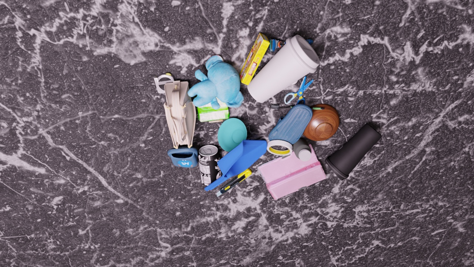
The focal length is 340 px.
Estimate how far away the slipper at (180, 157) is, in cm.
121.0
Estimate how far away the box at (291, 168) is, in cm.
134.2
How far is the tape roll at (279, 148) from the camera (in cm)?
126.1
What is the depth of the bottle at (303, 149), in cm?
124.2
